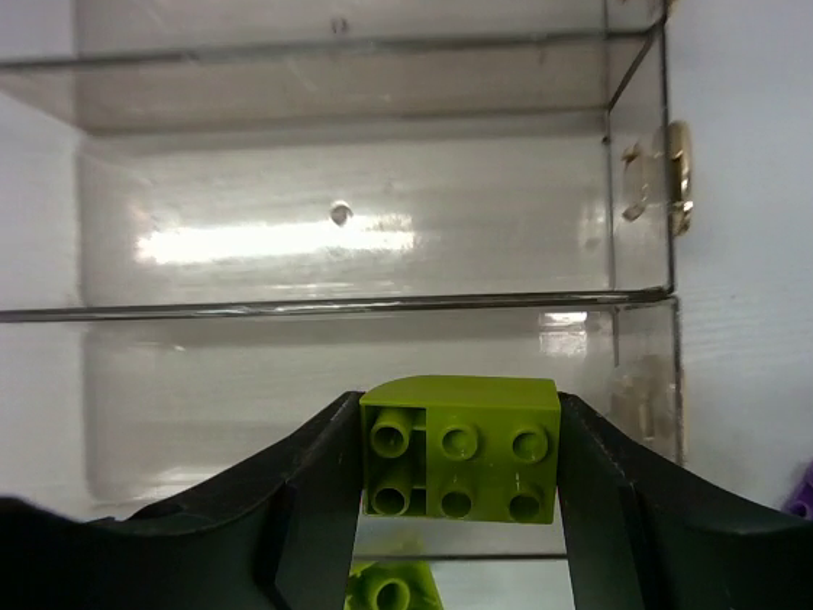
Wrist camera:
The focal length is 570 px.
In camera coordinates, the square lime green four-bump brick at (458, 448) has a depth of 13 centimeters.
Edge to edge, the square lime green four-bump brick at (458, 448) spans 4 centimeters.
